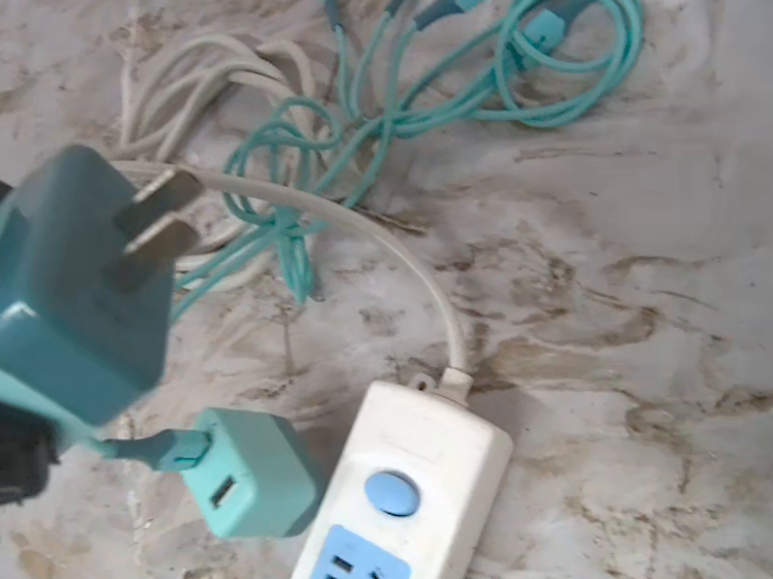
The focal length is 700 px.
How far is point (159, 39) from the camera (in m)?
0.43
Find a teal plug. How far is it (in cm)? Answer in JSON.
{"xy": [255, 486], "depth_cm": 21.8}
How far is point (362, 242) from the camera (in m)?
0.31
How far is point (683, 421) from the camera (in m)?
0.23
